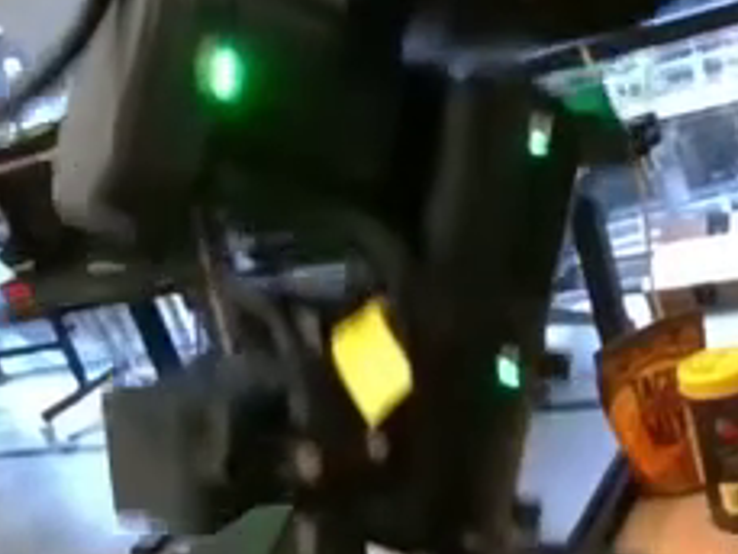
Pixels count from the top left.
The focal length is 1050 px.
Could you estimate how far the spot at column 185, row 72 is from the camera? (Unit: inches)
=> 9
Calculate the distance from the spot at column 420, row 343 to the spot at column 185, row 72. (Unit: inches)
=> 3
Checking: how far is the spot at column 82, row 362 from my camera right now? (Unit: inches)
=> 168
